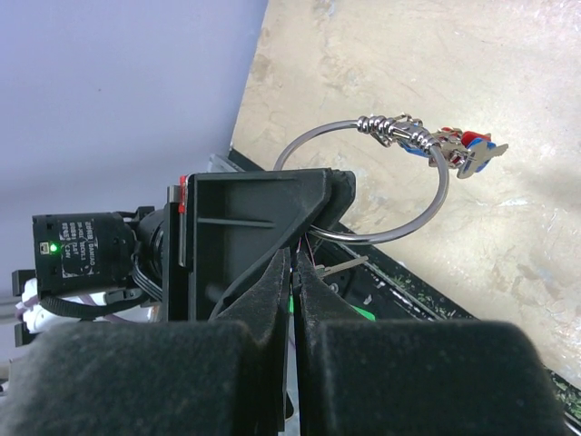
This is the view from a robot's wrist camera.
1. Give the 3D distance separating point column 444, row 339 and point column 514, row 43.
39.6 centimeters.
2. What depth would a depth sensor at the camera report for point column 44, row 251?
22.0 centimeters.
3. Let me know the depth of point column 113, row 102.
54.9 centimeters.
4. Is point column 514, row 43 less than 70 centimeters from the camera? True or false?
True.
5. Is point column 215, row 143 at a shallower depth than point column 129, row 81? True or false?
False.
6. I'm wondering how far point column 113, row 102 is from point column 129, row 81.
4.1 centimeters.
